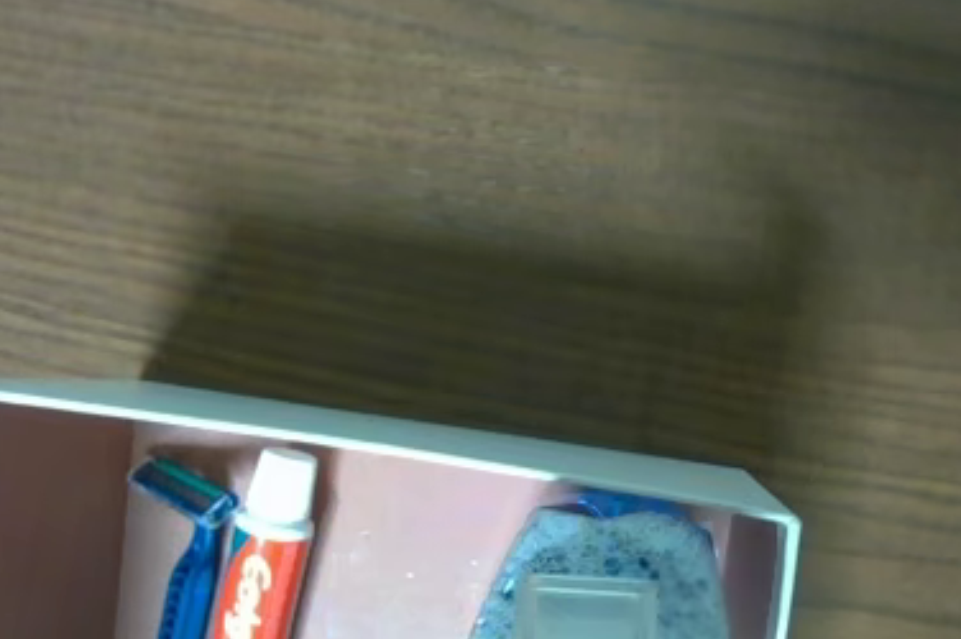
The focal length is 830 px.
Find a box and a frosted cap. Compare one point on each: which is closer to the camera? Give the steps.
Box: at (6, 568), depth ≈ 20.7 cm
Frosted cap: at (284, 474), depth ≈ 23.5 cm
Comparison: 20.7 < 23.5
Answer: box
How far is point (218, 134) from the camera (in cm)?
25.1
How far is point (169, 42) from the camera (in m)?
0.251
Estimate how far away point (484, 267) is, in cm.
24.6
